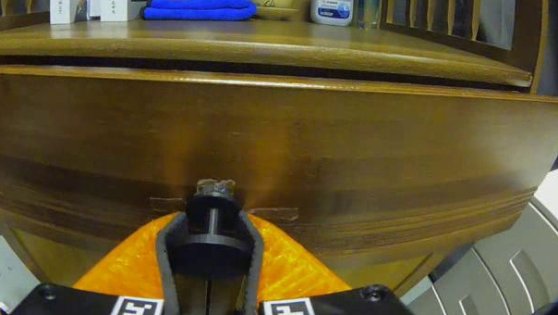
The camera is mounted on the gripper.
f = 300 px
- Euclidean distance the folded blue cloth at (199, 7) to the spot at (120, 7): 9.5 cm.
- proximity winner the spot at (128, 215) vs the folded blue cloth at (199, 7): The spot at (128, 215).
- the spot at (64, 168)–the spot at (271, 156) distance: 11.7 cm.
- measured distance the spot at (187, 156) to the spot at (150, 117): 2.8 cm.
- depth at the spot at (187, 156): 14.2 cm.
